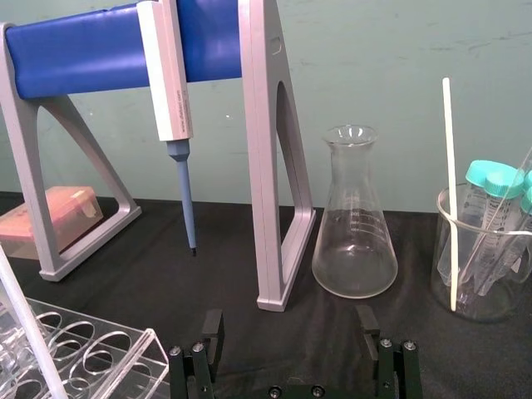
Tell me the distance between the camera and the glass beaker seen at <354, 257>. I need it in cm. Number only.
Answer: 28.9
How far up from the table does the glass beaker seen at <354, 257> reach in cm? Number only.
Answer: 14.8
